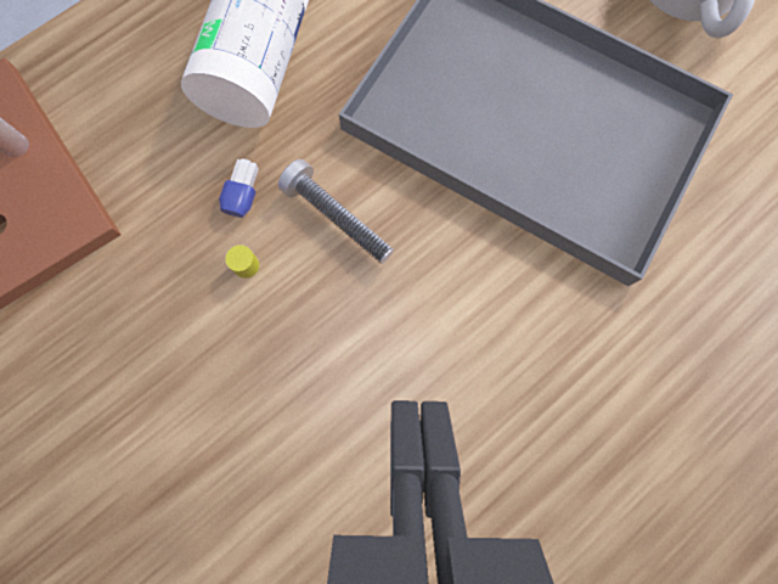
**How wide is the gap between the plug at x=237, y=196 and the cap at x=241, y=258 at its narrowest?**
21mm

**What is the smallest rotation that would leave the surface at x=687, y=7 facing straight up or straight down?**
88 deg

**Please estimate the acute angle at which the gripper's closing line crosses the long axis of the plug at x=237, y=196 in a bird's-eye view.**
77 deg

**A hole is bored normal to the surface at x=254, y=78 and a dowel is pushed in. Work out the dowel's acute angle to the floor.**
42 deg

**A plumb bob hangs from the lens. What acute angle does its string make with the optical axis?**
13 deg

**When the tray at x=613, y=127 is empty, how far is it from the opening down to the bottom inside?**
15mm

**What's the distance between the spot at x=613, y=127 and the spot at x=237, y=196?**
235mm

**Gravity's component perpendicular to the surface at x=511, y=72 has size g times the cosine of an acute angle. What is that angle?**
0 deg

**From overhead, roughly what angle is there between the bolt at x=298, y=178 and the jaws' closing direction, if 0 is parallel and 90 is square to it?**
40 deg

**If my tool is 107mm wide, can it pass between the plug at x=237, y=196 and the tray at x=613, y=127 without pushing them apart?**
No

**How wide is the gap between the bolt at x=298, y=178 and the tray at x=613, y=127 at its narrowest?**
34mm

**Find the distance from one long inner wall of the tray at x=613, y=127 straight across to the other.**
131mm

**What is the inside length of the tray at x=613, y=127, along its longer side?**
194mm

